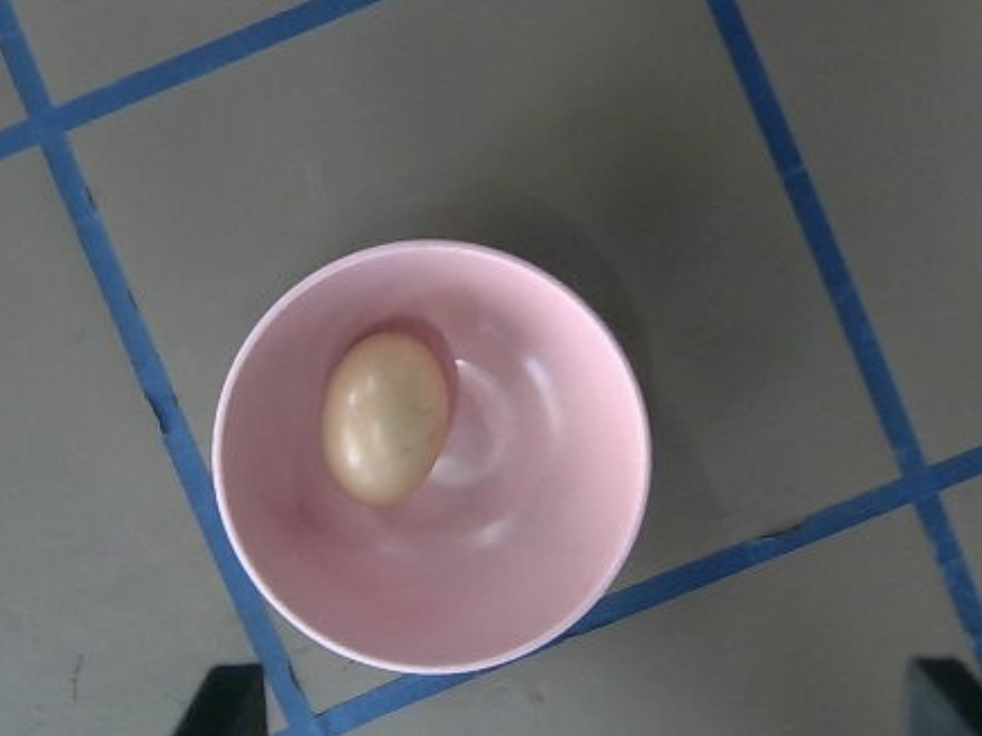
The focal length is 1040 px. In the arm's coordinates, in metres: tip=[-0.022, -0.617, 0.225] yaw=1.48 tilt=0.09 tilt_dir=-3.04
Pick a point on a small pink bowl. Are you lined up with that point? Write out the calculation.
Small pink bowl: at (537, 545)
Where the gripper would land: (544, 469)
Gap right in the picture ~ -0.003 m
Gap up in the picture ~ -0.024 m
Picture right, in the arm's axes = (cos(yaw), sin(yaw)) = (cos(1.48), sin(1.48)) = (0.091, 0.996)
Picture up, in the arm's axes = (-sin(yaw), cos(yaw)) = (-0.996, 0.091)
Move = gap right * picture right + gap up * picture up = -0.003 * (0.091, 0.996) + (-0.024) * (-0.996, 0.091) = (0.024, -0.005) m
New position = tip + move = (-0.022, -0.617) + (0.024, -0.005) = (0.002, -0.622) m
Distance to move = sqrt(0.024**2 + (-0.005)**2) = 0.025 m
Lined up (within 0.02 m)? 0.025 >= 0.02, so no
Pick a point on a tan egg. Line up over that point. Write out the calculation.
Tan egg: at (388, 415)
Where the gripper would land: (544, 469)
Gap right in the picture ~ -0.052 m
Gap up in the picture ~ 0.020 m
Picture right, in the arm's axes = (cos(yaw), sin(yaw)) = (cos(1.48), sin(1.48)) = (0.091, 0.996)
Picture up, in the arm's axes = (-sin(yaw), cos(yaw)) = (-0.996, 0.091)
Move = gap right * picture right + gap up * picture up = -0.052 * (0.091, 0.996) + 0.020 * (-0.996, 0.091) = (-0.025, -0.050) m
New position = tip + move = (-0.022, -0.617) + (-0.025, -0.050) = (-0.047, -0.667) m
Distance to move = sqrt((-0.025)**2 + (-0.050)**2) = 0.056 m
Lined up already (within 0.02 m)? 0.056 >= 0.02, so no
